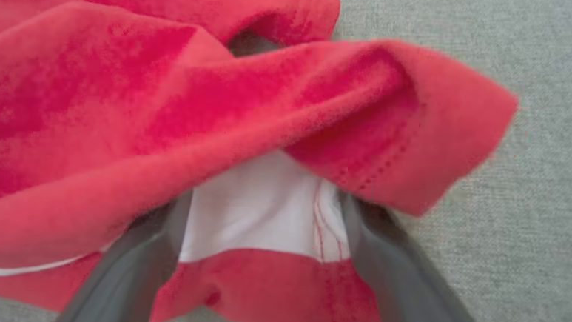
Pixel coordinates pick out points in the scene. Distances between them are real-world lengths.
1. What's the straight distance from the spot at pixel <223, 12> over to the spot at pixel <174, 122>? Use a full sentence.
The estimated distance from the spot at pixel <174, 122> to the spot at pixel <223, 12> is 49 mm.
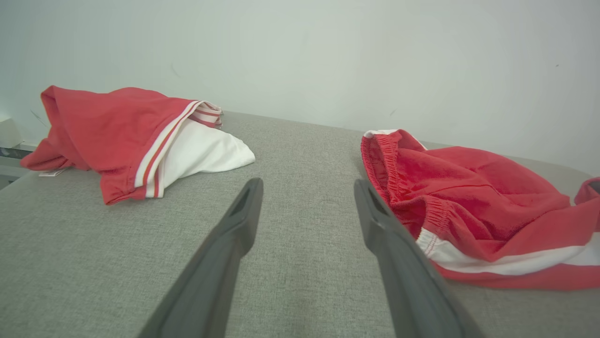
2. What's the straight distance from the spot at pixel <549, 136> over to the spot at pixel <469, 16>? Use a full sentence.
The estimated distance from the spot at pixel <469, 16> to the spot at pixel <549, 136> is 465 mm.
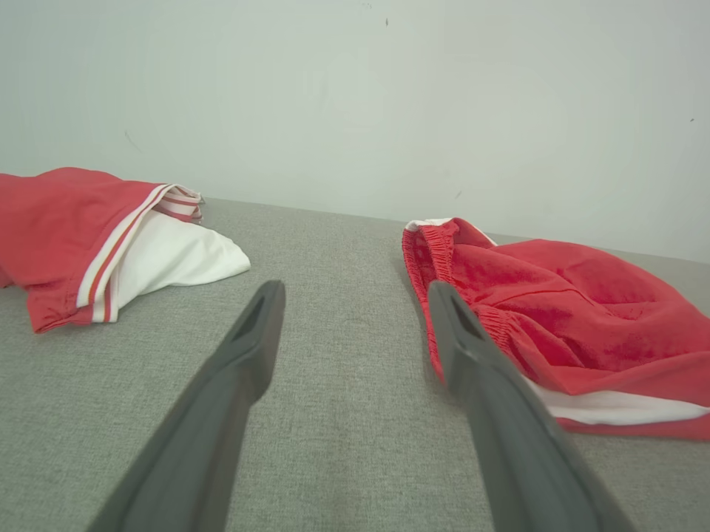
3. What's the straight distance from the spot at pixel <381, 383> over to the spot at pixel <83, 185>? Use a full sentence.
The estimated distance from the spot at pixel <83, 185> to the spot at pixel <381, 383> is 286 mm.
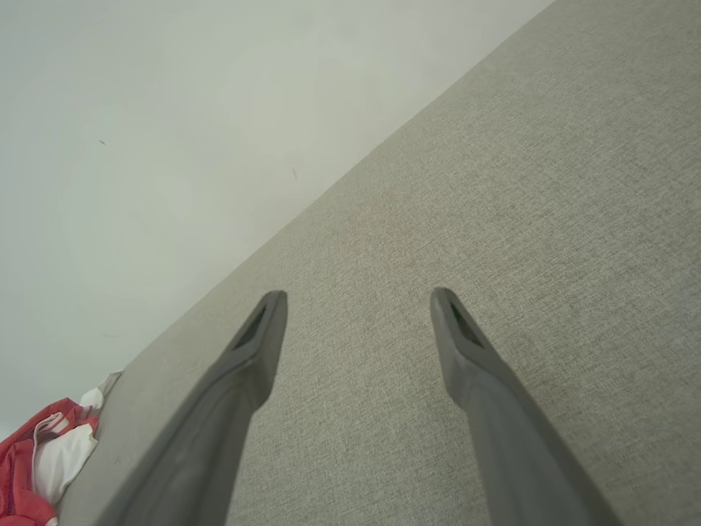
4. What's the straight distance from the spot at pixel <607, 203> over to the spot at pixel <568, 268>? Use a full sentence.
The estimated distance from the spot at pixel <568, 268> to the spot at pixel <607, 203> is 41 mm.
